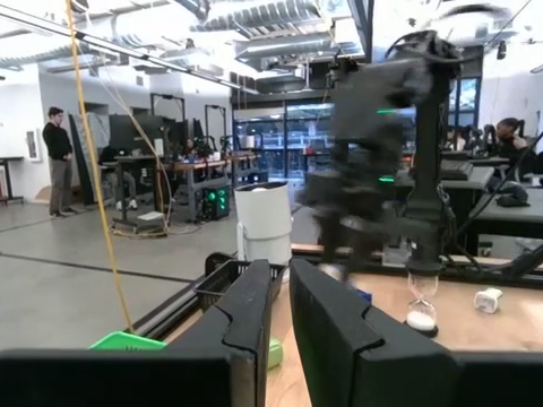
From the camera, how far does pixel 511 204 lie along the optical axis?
3.579 feet

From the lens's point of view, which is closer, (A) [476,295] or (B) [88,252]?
(A) [476,295]

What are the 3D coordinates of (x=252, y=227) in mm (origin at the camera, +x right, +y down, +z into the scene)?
(-36, 45, 680)

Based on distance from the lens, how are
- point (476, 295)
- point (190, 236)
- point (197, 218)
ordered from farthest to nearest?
point (197, 218) > point (190, 236) > point (476, 295)

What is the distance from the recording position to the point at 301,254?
82.0cm

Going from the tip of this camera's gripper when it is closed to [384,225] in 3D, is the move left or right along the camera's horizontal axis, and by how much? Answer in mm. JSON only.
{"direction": "right", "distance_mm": 121}

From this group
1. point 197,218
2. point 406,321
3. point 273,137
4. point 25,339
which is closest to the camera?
point 406,321

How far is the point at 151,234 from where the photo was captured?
162.00 inches

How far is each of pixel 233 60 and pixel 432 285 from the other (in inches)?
214.26

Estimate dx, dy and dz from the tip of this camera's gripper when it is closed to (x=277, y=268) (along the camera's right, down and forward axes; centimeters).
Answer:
(0.9, 9.7, 55.6)

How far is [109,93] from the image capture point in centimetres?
543.4

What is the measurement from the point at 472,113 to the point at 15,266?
18.021 feet

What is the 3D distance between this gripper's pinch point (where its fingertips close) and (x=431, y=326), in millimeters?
487

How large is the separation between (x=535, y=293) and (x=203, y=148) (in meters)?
4.44

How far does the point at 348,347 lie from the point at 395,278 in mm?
711

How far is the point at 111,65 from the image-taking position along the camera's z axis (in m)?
5.29

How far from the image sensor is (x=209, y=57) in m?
5.33

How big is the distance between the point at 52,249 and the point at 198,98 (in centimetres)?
311.6

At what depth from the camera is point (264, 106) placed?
5.39m

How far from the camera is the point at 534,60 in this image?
16.000 ft

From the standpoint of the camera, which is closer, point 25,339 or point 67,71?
point 25,339

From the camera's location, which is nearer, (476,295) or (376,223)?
(376,223)

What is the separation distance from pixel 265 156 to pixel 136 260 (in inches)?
104.09

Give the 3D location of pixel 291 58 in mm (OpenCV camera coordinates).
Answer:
(278, -2122, 5405)

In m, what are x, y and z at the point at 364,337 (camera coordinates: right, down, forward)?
(0.016, 0.023, 0.063)

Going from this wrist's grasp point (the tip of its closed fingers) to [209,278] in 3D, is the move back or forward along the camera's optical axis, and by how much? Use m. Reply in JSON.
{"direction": "forward", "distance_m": 0.489}

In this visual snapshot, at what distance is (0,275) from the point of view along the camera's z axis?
2.86 m
